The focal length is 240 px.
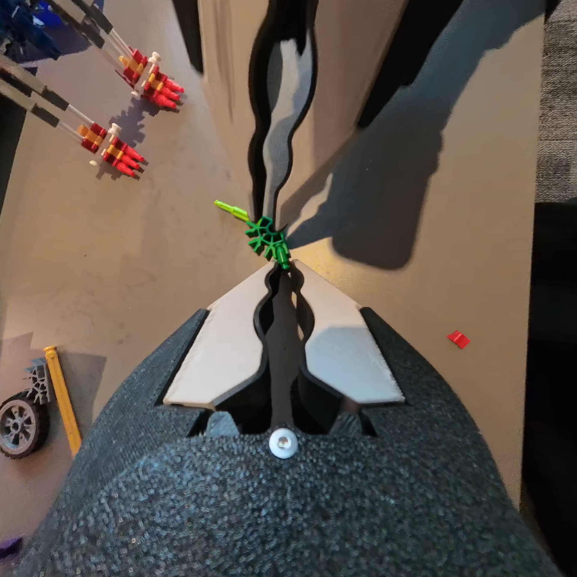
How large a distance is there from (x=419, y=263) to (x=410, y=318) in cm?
3.3

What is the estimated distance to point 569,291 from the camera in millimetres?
143

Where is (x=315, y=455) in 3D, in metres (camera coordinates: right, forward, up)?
(0.006, 0.049, -0.034)

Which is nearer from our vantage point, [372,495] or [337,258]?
[372,495]

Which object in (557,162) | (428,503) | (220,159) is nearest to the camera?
(428,503)

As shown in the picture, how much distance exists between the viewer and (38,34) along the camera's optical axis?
126mm

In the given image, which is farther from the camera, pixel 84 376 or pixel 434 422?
pixel 84 376

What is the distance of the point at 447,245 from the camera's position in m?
0.140

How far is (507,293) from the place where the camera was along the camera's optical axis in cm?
13.2

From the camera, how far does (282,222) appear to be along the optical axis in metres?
0.132

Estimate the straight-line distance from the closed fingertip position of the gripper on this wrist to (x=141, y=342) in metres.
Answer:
0.120

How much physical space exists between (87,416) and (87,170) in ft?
0.619

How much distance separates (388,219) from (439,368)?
0.296 feet

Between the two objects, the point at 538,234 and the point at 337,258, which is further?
the point at 538,234

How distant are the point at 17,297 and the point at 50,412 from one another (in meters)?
0.097

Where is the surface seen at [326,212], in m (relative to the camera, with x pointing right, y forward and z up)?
(0.024, 0.155, 0.049)

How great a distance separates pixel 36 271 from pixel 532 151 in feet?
1.151

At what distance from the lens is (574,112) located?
764 mm

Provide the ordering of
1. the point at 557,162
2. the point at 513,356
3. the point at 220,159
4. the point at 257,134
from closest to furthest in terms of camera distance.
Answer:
1. the point at 257,134
2. the point at 513,356
3. the point at 220,159
4. the point at 557,162

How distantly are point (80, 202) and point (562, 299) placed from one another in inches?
13.35

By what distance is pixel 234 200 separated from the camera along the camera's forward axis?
168 mm

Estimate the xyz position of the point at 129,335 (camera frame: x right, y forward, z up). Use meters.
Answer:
(-0.115, 0.175, -0.034)

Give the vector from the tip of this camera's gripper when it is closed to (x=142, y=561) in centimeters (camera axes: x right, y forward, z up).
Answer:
(-2.3, -11.4, -5.8)

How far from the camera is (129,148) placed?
0.179 metres

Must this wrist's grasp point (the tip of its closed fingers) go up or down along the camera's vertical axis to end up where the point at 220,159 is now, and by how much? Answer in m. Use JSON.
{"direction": "up", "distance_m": 0.076}

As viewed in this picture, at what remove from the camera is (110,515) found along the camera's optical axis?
42 mm

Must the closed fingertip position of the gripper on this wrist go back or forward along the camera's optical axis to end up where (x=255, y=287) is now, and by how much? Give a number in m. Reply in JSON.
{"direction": "back", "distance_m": 0.044}
